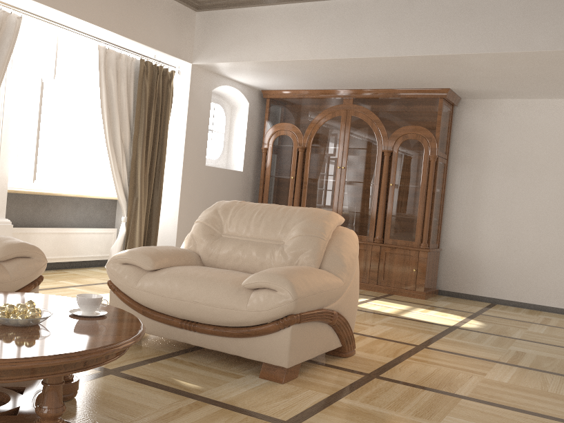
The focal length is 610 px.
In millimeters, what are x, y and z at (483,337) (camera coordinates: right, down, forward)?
(1594, 995, 4878)

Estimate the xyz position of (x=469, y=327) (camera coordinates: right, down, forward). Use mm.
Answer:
(1599, 989, 5251)

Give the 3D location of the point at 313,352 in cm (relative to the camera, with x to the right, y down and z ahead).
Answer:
(17, 77, 335)

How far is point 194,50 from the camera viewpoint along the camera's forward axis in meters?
6.55

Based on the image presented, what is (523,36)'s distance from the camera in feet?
16.4

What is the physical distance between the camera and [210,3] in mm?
6318

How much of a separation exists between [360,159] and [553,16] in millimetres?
2736

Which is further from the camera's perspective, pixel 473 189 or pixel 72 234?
pixel 473 189

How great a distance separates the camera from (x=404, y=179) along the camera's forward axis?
6898 millimetres

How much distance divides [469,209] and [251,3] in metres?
3.35

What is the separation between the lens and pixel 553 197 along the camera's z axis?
668 centimetres

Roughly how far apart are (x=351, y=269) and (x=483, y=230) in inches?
149

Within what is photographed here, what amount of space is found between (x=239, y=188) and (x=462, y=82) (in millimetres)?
2890

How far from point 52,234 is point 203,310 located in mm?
3391

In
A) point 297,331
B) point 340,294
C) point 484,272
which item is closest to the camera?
point 297,331

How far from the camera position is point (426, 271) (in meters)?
6.73

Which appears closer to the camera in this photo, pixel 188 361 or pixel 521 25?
pixel 188 361

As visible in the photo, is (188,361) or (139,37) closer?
(188,361)

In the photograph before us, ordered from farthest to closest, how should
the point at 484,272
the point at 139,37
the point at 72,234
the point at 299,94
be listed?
the point at 299,94 > the point at 484,272 > the point at 72,234 > the point at 139,37

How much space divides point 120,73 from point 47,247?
1871mm

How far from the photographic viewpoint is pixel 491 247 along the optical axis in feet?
22.9

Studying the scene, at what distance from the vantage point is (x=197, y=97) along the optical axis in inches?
263

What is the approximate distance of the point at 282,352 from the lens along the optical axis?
10.2ft
